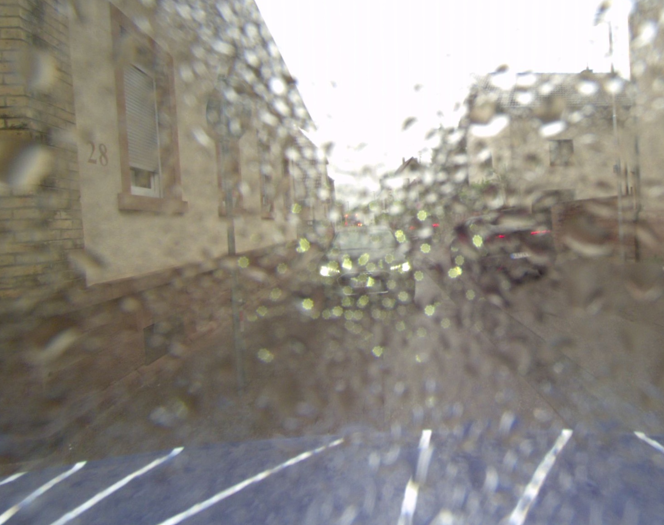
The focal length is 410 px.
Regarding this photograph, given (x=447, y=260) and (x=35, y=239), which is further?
(x=447, y=260)

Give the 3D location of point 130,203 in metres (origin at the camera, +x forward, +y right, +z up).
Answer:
(5.26, -2.14, 0.69)

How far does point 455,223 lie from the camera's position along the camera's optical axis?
26532 millimetres

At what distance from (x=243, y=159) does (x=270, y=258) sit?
8.59ft

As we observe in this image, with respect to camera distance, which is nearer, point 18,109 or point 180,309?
point 18,109

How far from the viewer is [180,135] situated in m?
6.20

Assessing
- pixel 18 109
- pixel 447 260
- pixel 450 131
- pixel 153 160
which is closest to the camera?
pixel 18 109

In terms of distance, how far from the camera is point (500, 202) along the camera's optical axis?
2075 centimetres

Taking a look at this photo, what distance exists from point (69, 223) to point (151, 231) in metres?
1.28

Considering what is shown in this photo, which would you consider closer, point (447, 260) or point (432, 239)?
point (447, 260)

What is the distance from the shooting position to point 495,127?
20.6 metres

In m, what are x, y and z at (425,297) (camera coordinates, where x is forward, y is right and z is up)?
(8.50, 2.02, -0.74)

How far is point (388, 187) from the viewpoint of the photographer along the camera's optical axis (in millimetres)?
69270

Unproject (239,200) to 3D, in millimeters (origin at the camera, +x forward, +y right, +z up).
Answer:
(8585, -1645, 1223)

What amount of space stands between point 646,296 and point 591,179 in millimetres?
15200

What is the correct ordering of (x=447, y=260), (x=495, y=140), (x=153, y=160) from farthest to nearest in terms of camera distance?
1. (x=495, y=140)
2. (x=447, y=260)
3. (x=153, y=160)

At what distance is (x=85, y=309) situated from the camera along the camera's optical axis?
162 inches

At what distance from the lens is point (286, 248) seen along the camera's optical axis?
1243cm

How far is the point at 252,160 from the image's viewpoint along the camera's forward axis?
9.65 metres

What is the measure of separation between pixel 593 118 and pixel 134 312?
2148 cm

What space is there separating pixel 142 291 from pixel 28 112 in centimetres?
198

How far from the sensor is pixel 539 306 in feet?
22.2

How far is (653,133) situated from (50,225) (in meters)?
10.5
